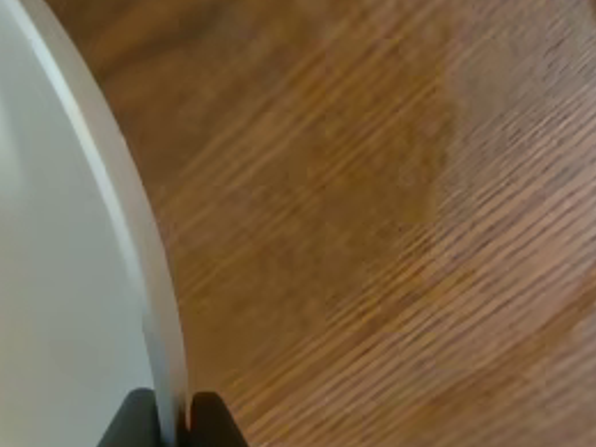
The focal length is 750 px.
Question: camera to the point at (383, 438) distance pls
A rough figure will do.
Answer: approx. 0.19 metres

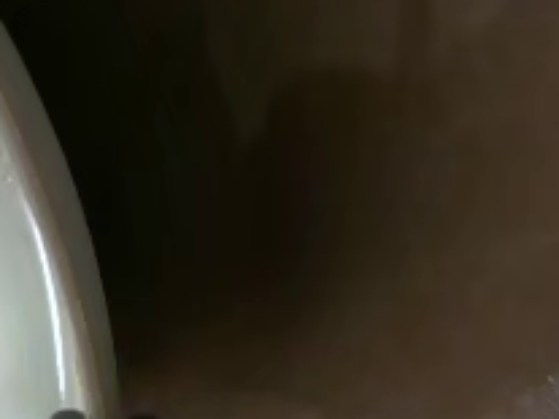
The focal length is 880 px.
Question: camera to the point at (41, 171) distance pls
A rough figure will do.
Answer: approx. 0.10 metres

